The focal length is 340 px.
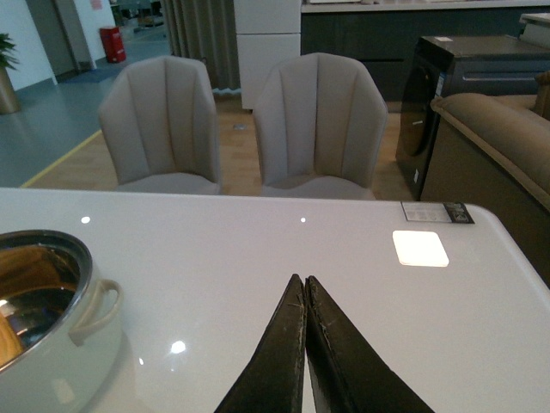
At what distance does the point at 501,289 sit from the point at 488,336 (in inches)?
4.44

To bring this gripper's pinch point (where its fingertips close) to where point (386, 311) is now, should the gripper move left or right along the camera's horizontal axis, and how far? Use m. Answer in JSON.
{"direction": "right", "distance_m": 0.163}

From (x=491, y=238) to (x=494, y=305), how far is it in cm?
18.3

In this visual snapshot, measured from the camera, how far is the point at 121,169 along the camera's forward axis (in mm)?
1370

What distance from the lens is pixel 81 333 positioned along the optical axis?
0.34 meters

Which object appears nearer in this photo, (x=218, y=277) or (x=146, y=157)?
(x=218, y=277)

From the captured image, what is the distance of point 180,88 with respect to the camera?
4.069ft

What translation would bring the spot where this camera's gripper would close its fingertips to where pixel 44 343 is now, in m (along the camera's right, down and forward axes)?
(-0.223, 0.102, 0.215)

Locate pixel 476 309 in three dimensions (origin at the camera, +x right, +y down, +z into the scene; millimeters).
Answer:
(312, 153, 526)

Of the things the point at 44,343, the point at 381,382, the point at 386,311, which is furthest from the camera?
the point at 386,311

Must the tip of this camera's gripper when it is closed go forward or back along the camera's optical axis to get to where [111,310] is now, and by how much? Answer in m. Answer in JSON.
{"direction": "forward", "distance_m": 0.258}

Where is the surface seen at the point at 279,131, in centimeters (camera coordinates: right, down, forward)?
(1.6, -28.3, 122.6)

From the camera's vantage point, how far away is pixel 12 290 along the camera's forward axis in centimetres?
45.3

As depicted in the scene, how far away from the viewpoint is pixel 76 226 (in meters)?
0.72

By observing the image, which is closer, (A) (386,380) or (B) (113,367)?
(A) (386,380)

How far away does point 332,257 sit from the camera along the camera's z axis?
2.067 feet

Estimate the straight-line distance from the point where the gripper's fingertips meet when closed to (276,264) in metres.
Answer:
0.52

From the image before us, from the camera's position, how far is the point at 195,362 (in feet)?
1.47

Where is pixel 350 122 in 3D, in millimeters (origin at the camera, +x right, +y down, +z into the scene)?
(259, -303, 1180)

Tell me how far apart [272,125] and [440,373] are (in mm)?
938

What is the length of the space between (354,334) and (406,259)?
59.3 centimetres

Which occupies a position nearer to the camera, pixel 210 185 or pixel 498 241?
pixel 498 241

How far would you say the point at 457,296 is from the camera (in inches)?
21.58

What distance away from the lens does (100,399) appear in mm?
408

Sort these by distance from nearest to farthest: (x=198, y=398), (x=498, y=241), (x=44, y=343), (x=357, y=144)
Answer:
(x=44, y=343) < (x=198, y=398) < (x=498, y=241) < (x=357, y=144)

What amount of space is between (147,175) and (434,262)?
1182 mm
